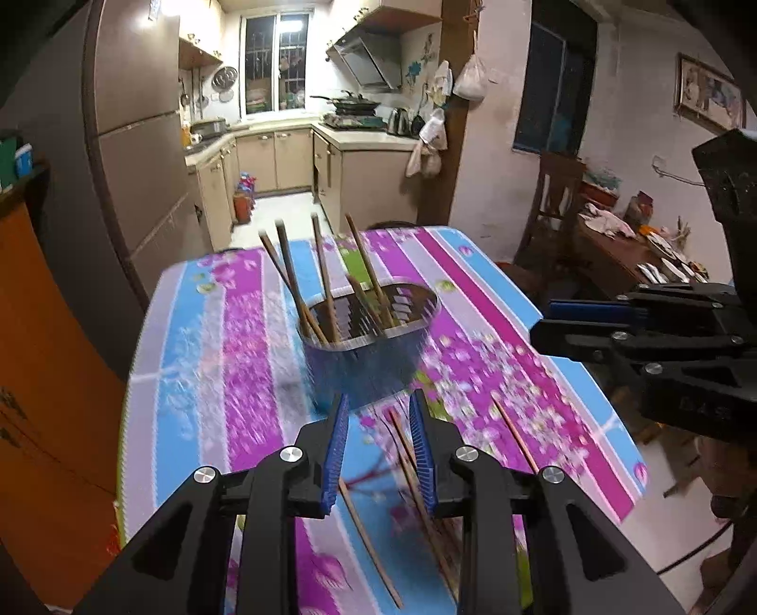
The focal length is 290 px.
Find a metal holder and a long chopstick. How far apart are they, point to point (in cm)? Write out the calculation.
Metal holder: pixel (366, 366), depth ≈ 30.0 cm
Long chopstick: pixel (511, 426), depth ≈ 35.8 cm
Difference across the image ≈ 22.1 cm
Depth difference = 35.8 - 30.0 = 5.8 cm
Straight-line distance = √(difference across the image² + depth difference²) = √(22.1² + 5.8²) = 22.8 cm
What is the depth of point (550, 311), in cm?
13.8
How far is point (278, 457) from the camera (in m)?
0.076
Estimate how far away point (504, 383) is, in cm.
41.1
